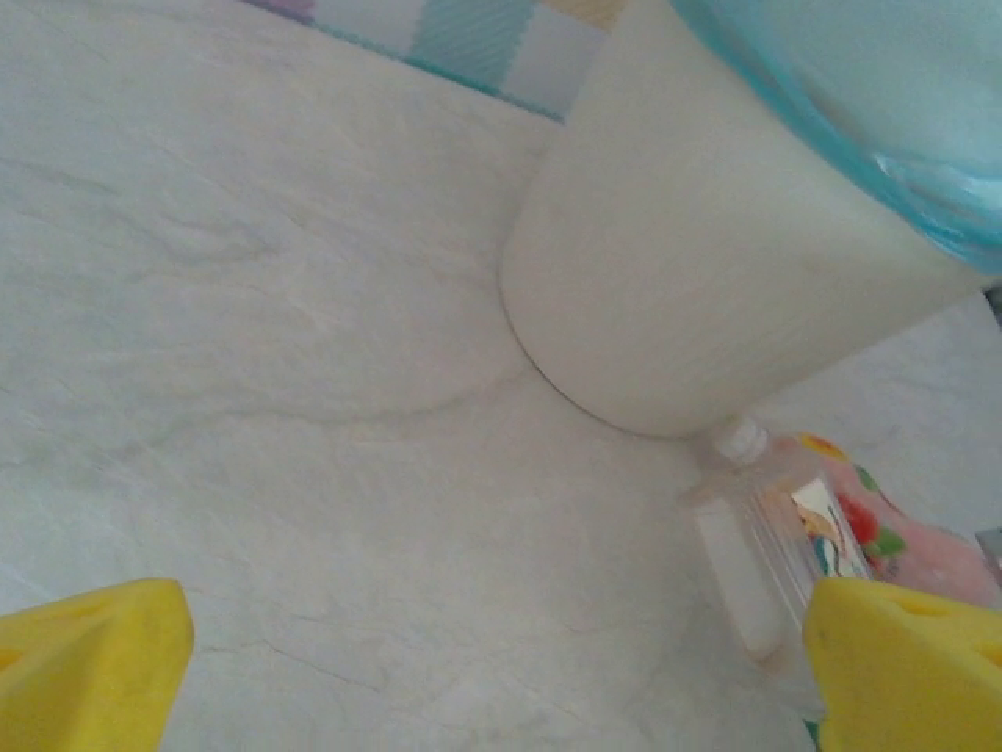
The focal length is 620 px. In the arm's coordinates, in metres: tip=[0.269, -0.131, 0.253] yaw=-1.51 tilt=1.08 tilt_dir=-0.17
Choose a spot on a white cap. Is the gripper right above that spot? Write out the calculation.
White cap: pixel (739, 439)
Spot straight below the gripper: (289, 722)
Error right in the picture ≈ 0.239 m
Error up in the picture ≈ 0.157 m
Picture right, in the arm's axes = (cos(yaw), sin(yaw)) = (cos(-1.51), sin(-1.51)) = (0.061, -0.998)
Picture up, in the arm's axes = (-sin(yaw), cos(yaw)) = (0.998, 0.061)
Move = error right × picture right + error up × picture up = 0.239 × (0.061, -0.998) + 0.157 × (0.998, 0.061) = (0.171, -0.229) m
Target = tip + move = (0.269, -0.131) + (0.171, -0.229) = (0.440, -0.360) m
Length of the move = √(0.171² + (-0.229)²) = 0.286 m
Lined up (within 0.02 m)? 0.286 ≥ 0.02, so no
